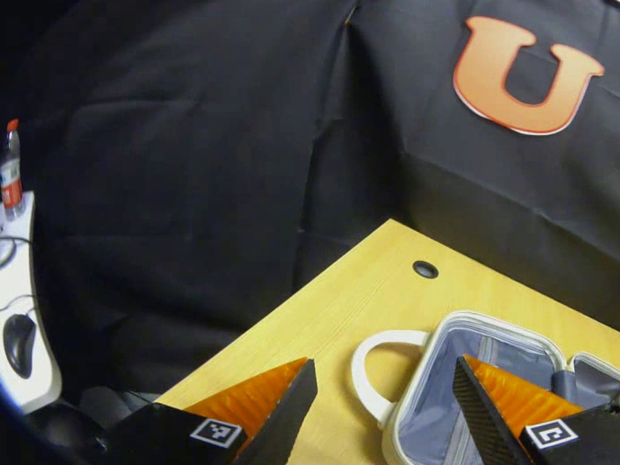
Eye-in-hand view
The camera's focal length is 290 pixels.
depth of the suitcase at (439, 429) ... 17 cm
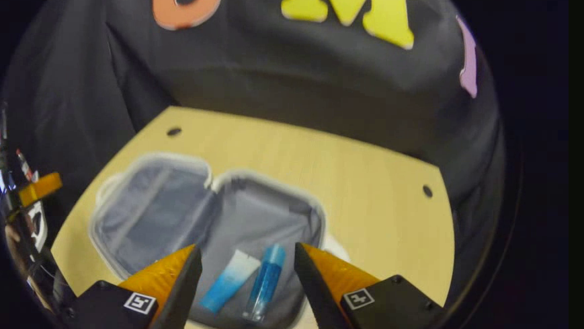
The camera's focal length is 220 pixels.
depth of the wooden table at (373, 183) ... 54 cm
